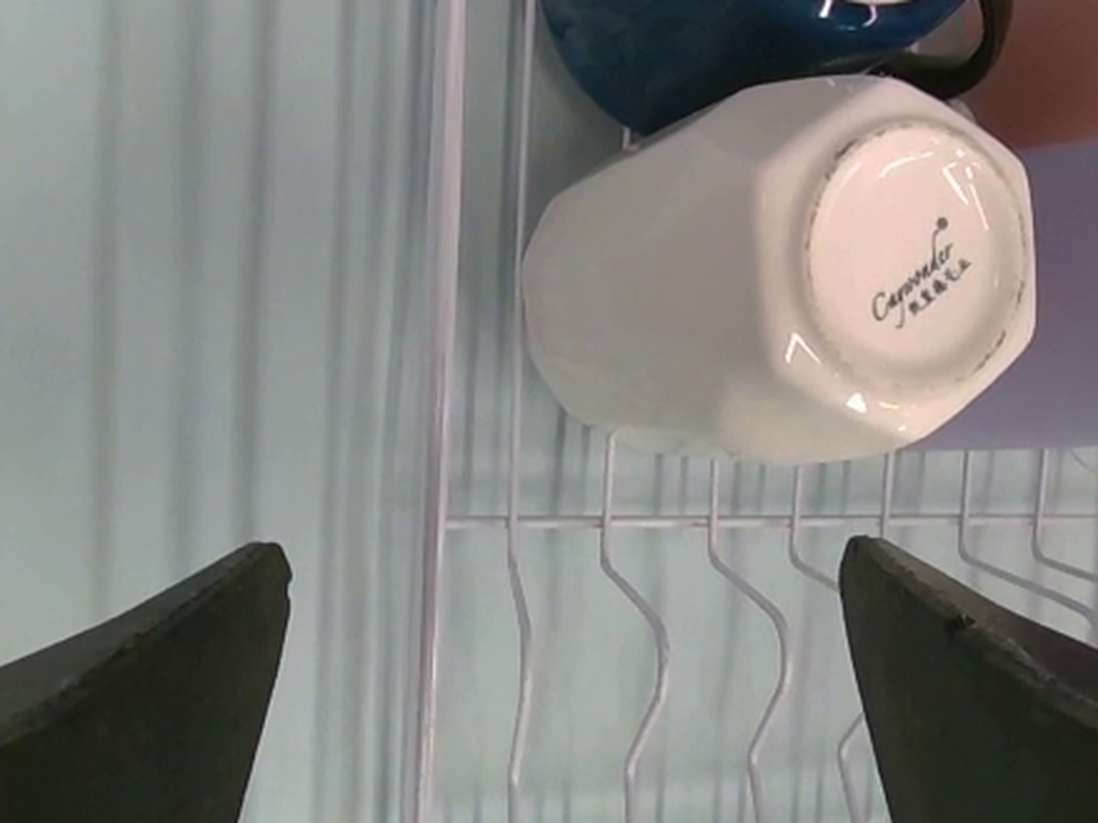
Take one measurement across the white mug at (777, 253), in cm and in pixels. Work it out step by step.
Real span ≈ 7.0 cm
Endpoints: (762, 89), (796, 460)
Apparent span = √((796 - 762)² + (460 - 89)²) = 373 px
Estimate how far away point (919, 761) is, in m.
0.115
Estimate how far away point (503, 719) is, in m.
0.298
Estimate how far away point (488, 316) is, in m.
0.283
